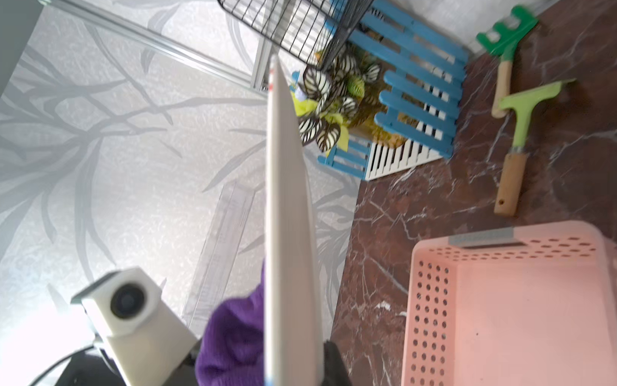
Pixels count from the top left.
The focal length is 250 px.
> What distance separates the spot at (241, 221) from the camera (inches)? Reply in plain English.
The camera is separated from the spot at (241, 221) by 29.4 inches.
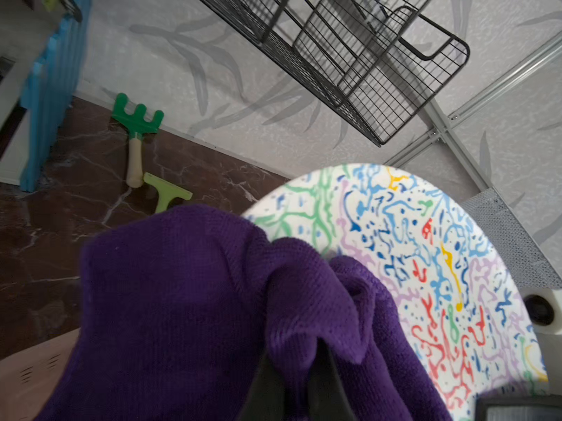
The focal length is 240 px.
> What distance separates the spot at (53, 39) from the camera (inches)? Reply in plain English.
The camera is separated from the spot at (53, 39) by 8.9 inches.
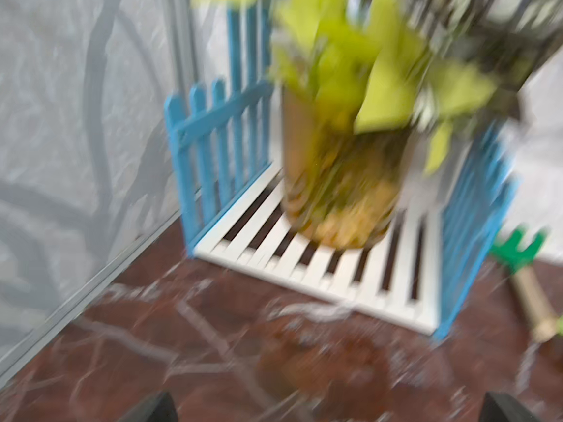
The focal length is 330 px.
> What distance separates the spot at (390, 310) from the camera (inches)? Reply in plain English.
The camera is separated from the spot at (390, 310) by 12.7 inches.
